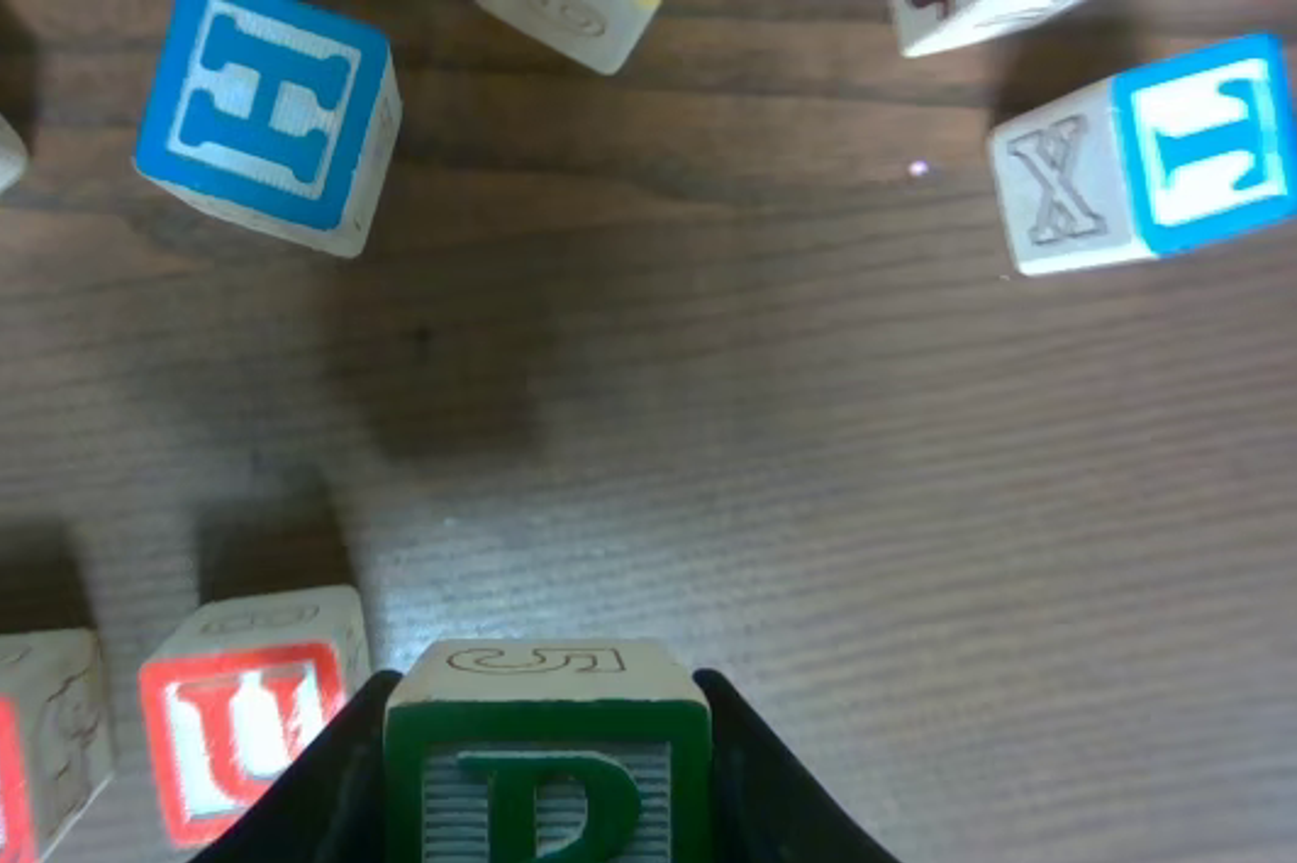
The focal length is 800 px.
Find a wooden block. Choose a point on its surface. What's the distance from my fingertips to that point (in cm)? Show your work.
Where the fingertips would meet: pixel (524, 720), depth: about 9.5 cm
Wooden block: pixel (259, 669), depth: about 12.0 cm
Ahead = object depth - fingertip depth = 12.0 - 9.5 = 2.5 cm
Right of the fingertips: about -4.0 cm
Down from the fingertips: about 0.1 cm
Total distance = sqrt(ahead^2 + right^2 + down^2) = sqrt(2.5^2 + (-4.0)^2 + 0.1^2) = 4.7 cm
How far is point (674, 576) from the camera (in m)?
0.157
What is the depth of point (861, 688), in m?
0.163
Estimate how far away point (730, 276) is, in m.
0.152
